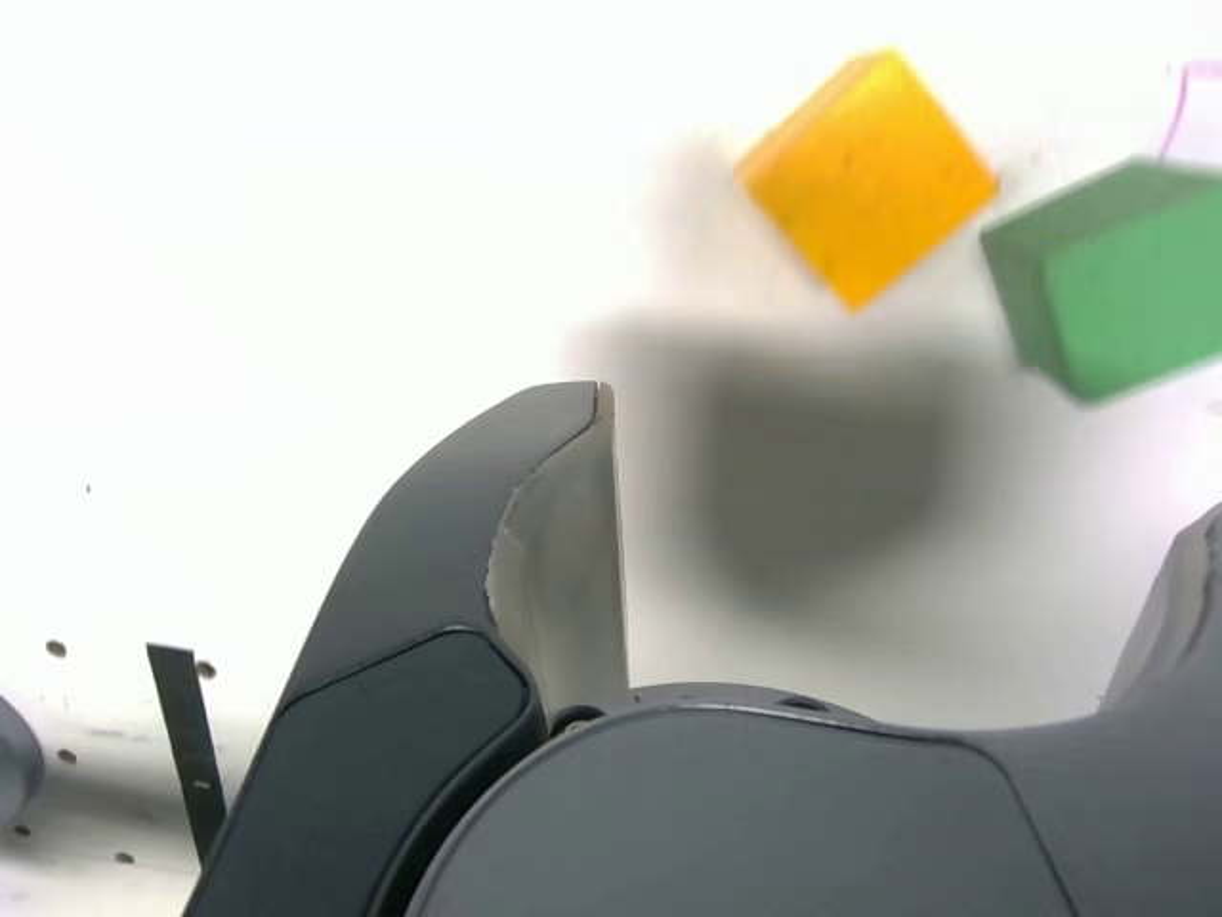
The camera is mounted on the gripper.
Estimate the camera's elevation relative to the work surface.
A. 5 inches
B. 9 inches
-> B
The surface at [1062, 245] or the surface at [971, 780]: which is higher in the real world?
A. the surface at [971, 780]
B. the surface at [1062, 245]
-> A
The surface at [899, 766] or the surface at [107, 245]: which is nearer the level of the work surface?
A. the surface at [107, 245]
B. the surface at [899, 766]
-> A
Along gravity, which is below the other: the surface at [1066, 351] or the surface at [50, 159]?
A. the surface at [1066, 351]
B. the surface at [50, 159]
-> B
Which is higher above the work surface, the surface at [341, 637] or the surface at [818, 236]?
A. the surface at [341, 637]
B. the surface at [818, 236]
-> A
